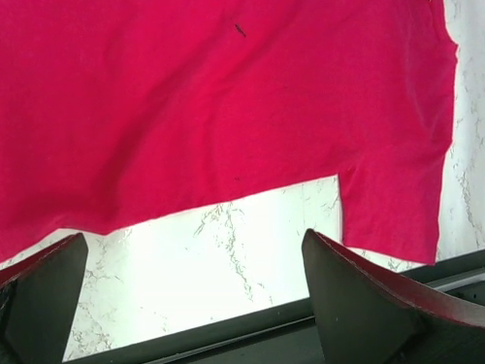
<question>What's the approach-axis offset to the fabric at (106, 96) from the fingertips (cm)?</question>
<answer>The approach depth from the fingertips to the fabric at (106, 96) is about 19 cm.</answer>
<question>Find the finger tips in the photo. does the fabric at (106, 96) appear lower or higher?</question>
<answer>In the photo, the fabric at (106, 96) appears higher than the finger tips.</answer>
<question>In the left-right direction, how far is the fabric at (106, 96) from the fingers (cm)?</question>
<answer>In the left-right direction, the fabric at (106, 96) is displaced from the claw by 8 cm left.</answer>
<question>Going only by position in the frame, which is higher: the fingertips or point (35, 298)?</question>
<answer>The fingertips are higher in the frame.</answer>
